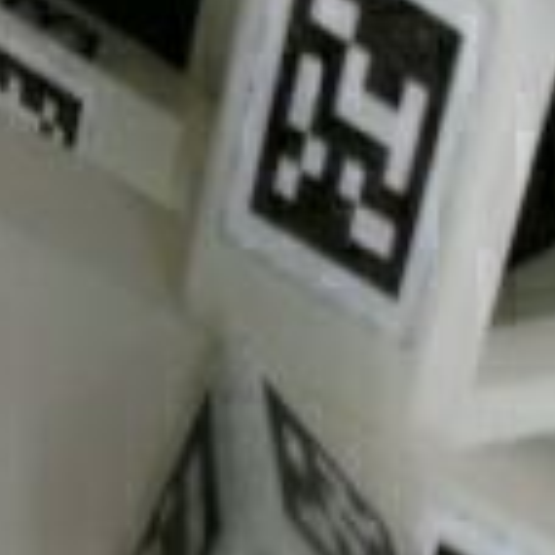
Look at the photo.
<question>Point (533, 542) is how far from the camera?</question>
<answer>10.3 cm.</answer>
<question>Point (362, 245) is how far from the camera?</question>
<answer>9.4 cm.</answer>
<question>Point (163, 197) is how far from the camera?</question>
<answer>16.1 cm.</answer>
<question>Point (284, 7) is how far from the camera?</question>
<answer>8.9 cm.</answer>
